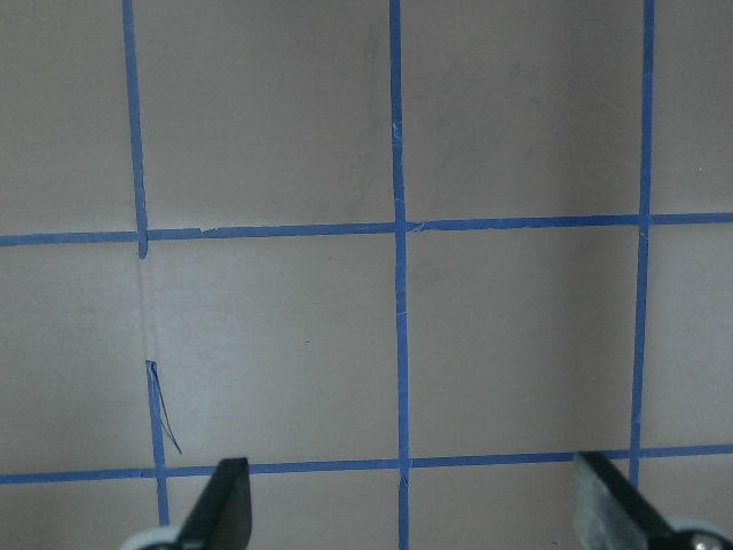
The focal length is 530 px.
Prompt: The spot at pixel (x=273, y=411) to the spot at pixel (x=45, y=175), how far, in inches?
Response: roughly 12.4 inches

Prompt: the camera and the spot at pixel (x=107, y=159) more than 30 inches apart?
Response: no

Prompt: What distance is the spot at pixel (x=680, y=274) from the camera at, in inches?
Response: roughly 20.8 inches

